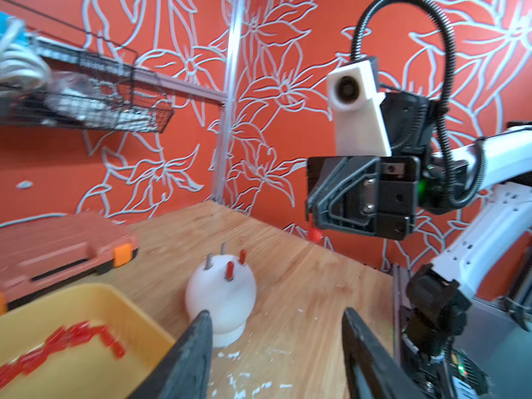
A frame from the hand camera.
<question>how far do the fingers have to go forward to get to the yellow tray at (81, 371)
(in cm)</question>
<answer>Close to 10.1 cm.</answer>
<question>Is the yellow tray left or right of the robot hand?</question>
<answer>Left, that's it.</answer>
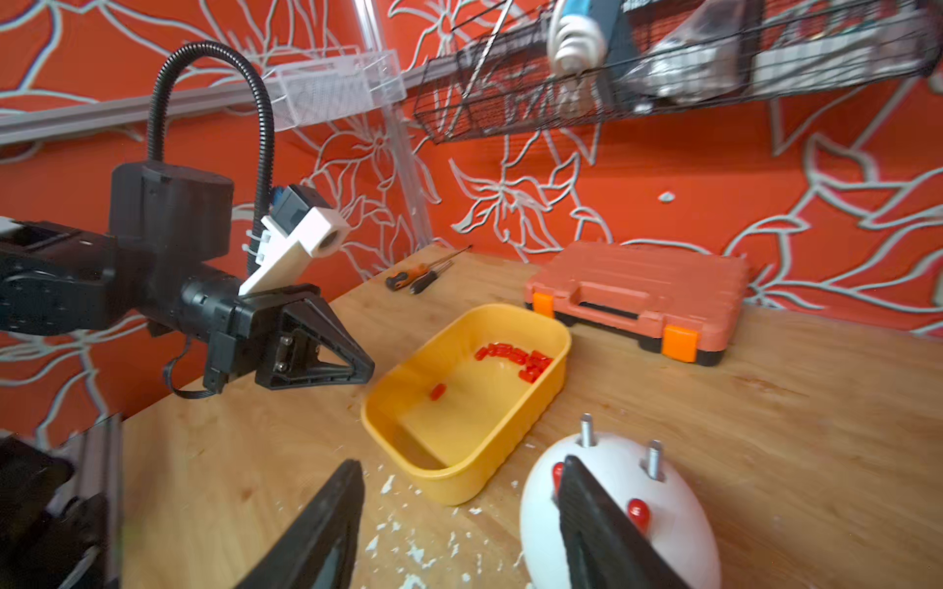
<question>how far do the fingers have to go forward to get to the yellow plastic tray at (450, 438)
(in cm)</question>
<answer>Close to 21.2 cm.</answer>
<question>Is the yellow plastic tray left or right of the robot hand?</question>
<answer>Left, that's it.</answer>
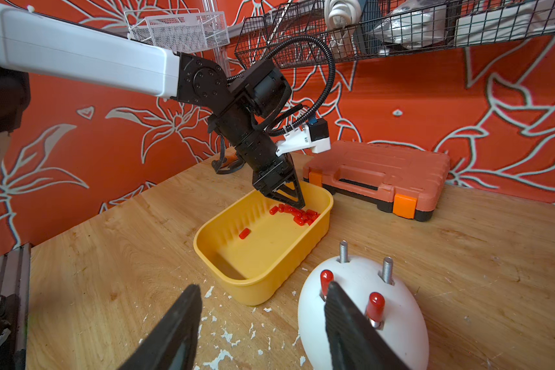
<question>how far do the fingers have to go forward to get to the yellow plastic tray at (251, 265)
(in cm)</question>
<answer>Close to 21.3 cm.</answer>
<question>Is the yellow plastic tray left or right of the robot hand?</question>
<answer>Left, that's it.</answer>
